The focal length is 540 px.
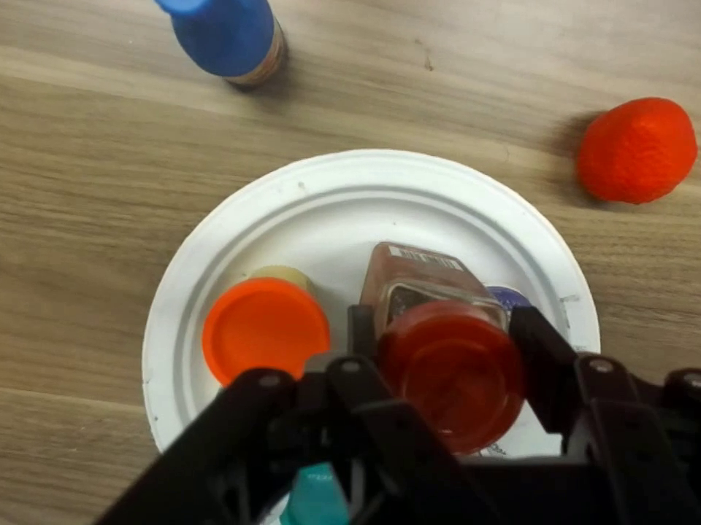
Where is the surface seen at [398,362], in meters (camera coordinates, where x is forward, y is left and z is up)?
(0.147, -0.013, -0.027)

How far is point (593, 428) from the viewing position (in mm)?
97

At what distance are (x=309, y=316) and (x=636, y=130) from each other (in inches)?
5.77

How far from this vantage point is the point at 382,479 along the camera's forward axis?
0.09 meters

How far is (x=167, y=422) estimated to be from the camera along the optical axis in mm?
263

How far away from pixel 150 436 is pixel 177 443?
20.7 centimetres

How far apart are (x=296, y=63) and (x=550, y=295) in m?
0.16

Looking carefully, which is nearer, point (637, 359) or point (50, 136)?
point (50, 136)

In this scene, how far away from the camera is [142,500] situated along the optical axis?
84mm

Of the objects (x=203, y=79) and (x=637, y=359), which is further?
(x=637, y=359)

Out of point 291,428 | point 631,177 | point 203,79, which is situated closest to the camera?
point 291,428

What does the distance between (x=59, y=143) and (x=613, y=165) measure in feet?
0.79

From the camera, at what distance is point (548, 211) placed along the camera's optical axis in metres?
0.26

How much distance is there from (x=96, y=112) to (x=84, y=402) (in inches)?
5.75

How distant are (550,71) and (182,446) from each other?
227mm

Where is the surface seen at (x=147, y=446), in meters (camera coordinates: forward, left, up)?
(0.283, 0.108, -0.098)

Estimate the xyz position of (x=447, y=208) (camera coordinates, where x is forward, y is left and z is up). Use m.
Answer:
(0.242, -0.044, 0.024)

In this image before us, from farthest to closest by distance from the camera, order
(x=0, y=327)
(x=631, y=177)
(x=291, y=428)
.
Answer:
(x=0, y=327), (x=631, y=177), (x=291, y=428)

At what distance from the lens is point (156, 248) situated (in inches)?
10.13

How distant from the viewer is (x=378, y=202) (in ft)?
0.80

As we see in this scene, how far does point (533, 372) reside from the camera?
0.487 feet

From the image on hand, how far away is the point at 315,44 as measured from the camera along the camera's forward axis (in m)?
0.24
